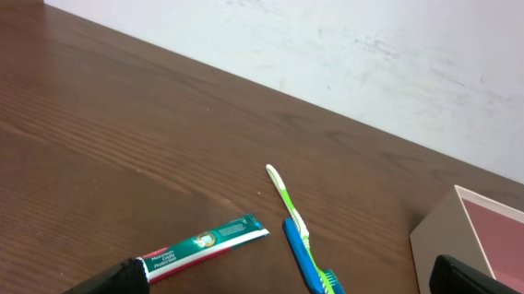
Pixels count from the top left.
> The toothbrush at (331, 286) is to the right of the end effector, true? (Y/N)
Y
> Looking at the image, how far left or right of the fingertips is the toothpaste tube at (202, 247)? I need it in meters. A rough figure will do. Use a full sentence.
To be in line with the toothpaste tube at (202, 247), the fingertips should slide 0.07 m to the left.
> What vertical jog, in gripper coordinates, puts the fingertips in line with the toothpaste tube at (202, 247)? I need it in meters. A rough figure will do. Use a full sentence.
The up/down offset of the toothpaste tube at (202, 247) from the tool axis, in the gripper's own frame, is 0.10 m down.
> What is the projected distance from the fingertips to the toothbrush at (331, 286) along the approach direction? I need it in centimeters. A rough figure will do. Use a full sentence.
In the pointing direction, the distance still to close between the jaws and the toothbrush at (331, 286) is 13 cm.
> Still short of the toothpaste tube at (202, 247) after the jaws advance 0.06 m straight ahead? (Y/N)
Y
